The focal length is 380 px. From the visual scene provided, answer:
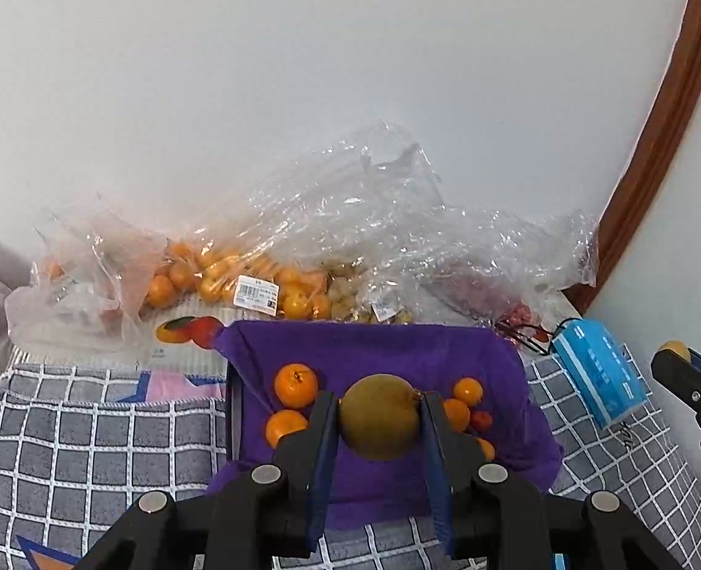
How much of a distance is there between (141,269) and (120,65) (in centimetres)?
24.2

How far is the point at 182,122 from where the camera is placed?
1.269ft

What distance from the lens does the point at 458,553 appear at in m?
0.059

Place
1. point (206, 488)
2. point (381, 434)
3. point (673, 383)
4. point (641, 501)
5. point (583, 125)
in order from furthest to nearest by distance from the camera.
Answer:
point (583, 125) → point (641, 501) → point (206, 488) → point (673, 383) → point (381, 434)

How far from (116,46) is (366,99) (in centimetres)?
31.3

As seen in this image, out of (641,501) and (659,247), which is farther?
(659,247)

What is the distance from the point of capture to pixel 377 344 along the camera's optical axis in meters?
0.427

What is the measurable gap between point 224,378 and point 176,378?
5.1 cm

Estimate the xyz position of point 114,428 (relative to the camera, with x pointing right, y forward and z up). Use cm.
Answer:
(-22.6, 28.7, -13.1)

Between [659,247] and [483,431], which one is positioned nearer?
[483,431]

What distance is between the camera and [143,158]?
1.312 ft

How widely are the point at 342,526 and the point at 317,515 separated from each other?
9.75 inches

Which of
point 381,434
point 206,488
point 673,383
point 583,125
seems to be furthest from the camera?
point 583,125

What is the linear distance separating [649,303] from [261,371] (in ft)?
2.232

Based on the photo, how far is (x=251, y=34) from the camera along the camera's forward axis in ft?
1.119

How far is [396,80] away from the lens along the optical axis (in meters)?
0.411

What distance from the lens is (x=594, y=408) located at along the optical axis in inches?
16.28

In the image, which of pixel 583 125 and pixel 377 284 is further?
pixel 583 125

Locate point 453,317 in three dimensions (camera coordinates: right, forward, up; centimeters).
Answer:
(13.6, 48.5, -4.3)

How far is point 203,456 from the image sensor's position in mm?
290

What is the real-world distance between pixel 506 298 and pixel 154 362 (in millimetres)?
426

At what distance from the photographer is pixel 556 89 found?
0.444m

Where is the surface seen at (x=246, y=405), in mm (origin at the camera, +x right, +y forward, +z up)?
(-101, 337, -113)
